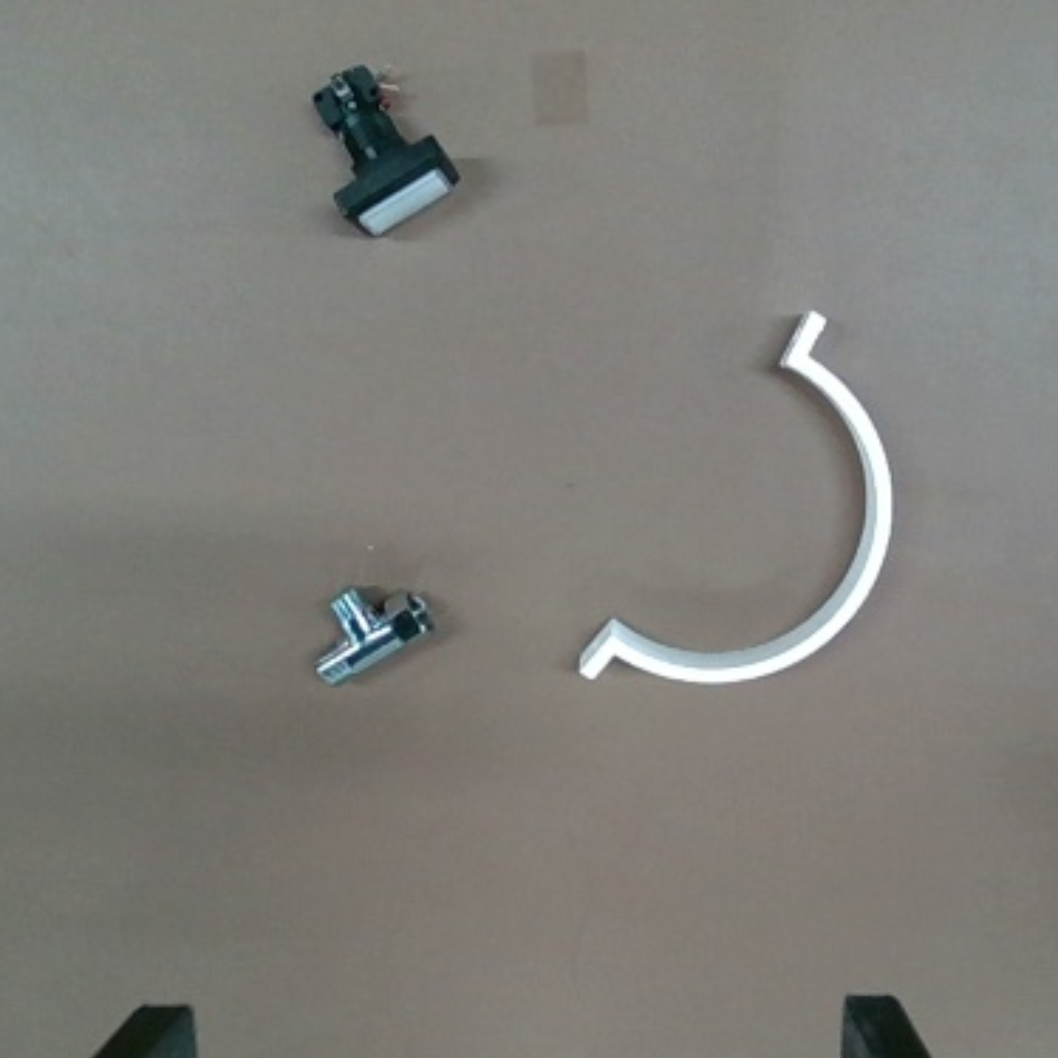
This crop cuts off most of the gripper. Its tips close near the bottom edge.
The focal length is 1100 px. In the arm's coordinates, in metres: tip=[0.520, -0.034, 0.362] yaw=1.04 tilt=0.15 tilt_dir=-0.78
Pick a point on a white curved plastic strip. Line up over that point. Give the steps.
White curved plastic strip: at (620, 643)
Going straight down, the gripper lands at: (599, 564)
Gap right in the picture ≈ 0.010 m
Gap up in the picture ≈ -0.035 m
Picture right, in the arm's axes = (cos(yaw), sin(yaw)) = (cos(1.04), sin(1.04)) = (0.506, 0.862)
Picture up, in the arm's axes = (-sin(yaw), cos(yaw)) = (-0.862, 0.506)
Move = gap right · picture right + gap up · picture up = 0.010 · (0.506, 0.862) + (-0.035) · (-0.862, 0.506) = (0.035, -0.009) m
New position = tip + move = (0.520, -0.034) + (0.035, -0.009) = (0.555, -0.043) m
Distance to move = √(0.035² + (-0.009)²) = 0.036 m
Lined up to begin with (within 0.02 m)? 0.036 ≥ 0.02, so no
